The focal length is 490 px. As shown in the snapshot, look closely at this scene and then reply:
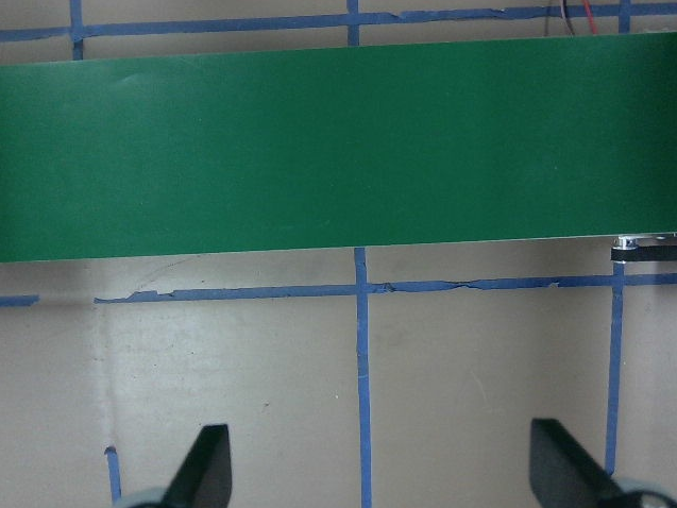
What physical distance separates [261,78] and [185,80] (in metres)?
0.058

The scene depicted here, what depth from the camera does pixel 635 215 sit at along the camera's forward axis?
0.376 m

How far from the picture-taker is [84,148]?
14.93 inches

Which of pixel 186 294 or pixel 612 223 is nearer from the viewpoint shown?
pixel 612 223

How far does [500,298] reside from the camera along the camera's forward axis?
1.507ft

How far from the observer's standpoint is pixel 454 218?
14.89 inches

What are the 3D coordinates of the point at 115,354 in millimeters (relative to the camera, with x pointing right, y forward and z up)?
(-212, 470, -95)

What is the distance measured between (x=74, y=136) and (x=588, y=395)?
504mm

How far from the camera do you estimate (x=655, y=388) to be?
0.470 m

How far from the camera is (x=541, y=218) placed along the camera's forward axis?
0.377 m

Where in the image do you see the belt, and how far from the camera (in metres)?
(338, 148), 0.376 metres

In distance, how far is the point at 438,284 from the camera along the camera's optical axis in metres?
0.457

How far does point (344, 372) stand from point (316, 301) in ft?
0.244

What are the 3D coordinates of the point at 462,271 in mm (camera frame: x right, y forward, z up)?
(115, 456, -16)

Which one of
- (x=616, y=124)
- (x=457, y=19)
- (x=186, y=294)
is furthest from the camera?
(x=186, y=294)

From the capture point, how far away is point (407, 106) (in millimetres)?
371

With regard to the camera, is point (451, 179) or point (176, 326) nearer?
point (451, 179)

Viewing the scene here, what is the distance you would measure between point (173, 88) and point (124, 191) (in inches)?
3.43
